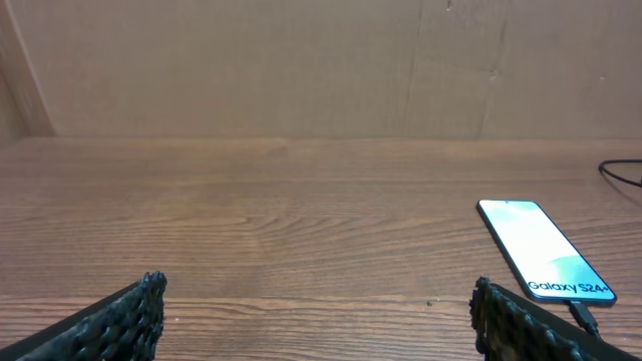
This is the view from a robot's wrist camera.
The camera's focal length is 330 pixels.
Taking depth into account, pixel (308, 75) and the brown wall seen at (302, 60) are 1.1in apart.
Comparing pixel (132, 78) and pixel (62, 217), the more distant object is pixel (132, 78).
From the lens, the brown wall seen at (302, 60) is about 21.8in away.
